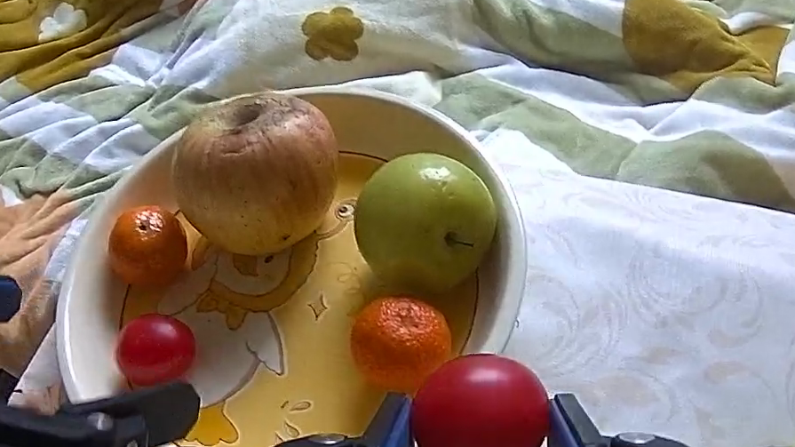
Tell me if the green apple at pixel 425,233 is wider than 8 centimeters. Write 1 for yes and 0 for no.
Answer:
0
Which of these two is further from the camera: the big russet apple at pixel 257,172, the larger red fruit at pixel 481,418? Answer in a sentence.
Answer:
Of the big russet apple at pixel 257,172 and the larger red fruit at pixel 481,418, the one farther from the camera is the big russet apple.
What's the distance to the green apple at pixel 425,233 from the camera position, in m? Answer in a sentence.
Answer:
The distance from the camera to the green apple at pixel 425,233 is 0.237 meters.
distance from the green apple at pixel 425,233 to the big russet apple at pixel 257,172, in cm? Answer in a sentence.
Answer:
The segment joining the green apple at pixel 425,233 and the big russet apple at pixel 257,172 has a length of 6.7 centimeters.
